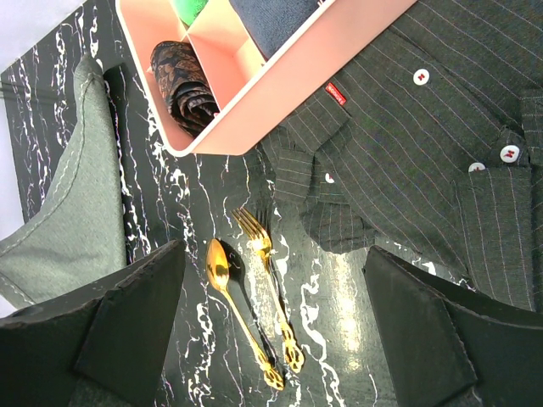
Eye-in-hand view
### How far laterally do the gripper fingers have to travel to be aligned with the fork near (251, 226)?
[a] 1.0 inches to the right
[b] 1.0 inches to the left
b

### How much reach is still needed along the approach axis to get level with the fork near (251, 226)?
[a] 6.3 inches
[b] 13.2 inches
a

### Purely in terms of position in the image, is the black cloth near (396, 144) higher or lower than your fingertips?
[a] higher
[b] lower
a

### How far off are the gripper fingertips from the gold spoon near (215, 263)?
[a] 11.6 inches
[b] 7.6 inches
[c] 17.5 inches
a

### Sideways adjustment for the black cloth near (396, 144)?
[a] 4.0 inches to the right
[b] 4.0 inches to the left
a

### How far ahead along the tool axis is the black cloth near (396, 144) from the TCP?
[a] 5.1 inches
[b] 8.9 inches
a

